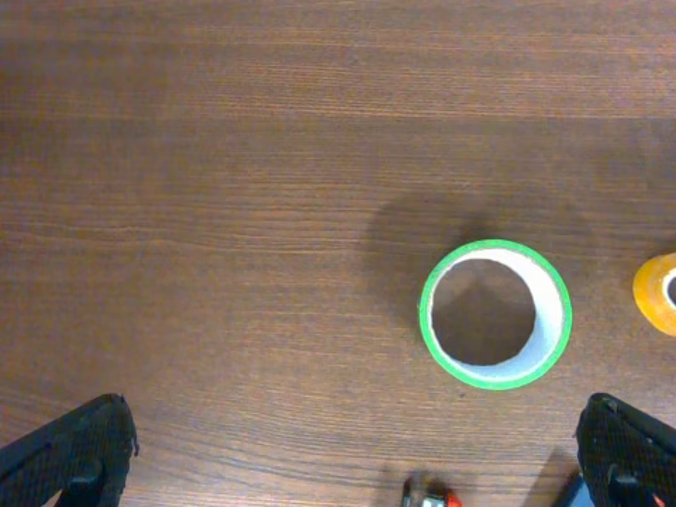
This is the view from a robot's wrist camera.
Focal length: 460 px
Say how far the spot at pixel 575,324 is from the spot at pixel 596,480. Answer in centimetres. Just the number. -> 24.8
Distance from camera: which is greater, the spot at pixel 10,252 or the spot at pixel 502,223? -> spot at pixel 10,252
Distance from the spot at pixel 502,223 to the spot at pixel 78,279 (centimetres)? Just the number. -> 32.6
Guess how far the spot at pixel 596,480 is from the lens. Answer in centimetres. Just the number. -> 8.7
